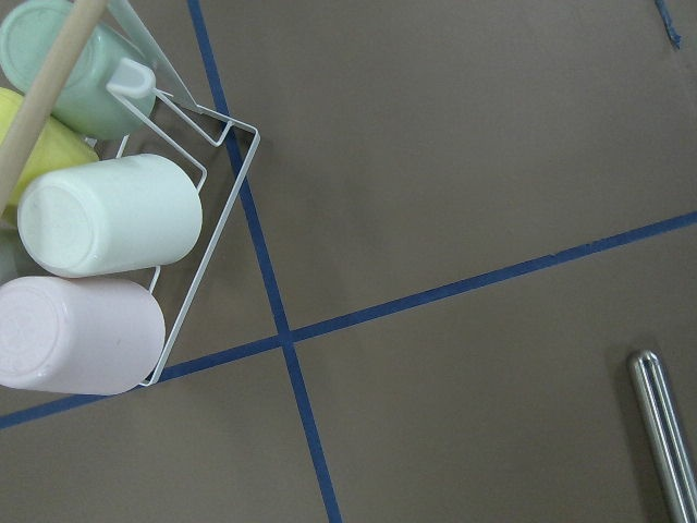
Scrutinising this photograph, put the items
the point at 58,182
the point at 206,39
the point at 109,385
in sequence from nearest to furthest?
1. the point at 58,182
2. the point at 109,385
3. the point at 206,39

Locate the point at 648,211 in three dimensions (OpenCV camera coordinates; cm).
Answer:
(25.6, -4.5, 43.2)

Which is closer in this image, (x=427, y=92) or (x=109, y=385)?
(x=109, y=385)

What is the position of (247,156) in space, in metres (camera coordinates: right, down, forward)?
(-0.086, -0.092, 0.430)

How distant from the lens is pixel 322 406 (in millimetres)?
413

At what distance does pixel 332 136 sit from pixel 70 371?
273 mm

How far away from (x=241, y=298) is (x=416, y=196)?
17.1cm

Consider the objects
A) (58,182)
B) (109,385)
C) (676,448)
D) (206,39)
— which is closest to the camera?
(58,182)

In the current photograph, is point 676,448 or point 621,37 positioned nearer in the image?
point 676,448

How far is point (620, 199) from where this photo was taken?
1.421 feet

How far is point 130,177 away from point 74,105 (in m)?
0.055

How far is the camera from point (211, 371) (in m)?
0.415

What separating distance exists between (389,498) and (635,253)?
289 millimetres

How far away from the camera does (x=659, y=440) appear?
1.300 feet

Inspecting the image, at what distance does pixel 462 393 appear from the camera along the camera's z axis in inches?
16.32

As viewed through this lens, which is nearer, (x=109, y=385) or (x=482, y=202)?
(x=109, y=385)

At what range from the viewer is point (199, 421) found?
41.1 centimetres

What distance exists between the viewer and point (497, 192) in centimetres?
43.3

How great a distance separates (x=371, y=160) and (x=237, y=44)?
158 millimetres

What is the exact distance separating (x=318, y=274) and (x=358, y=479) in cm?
16.9

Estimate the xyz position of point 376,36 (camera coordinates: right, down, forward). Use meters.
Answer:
(0.024, -0.201, 0.448)

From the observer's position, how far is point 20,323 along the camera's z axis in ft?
0.845

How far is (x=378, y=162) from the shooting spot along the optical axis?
43.5 centimetres
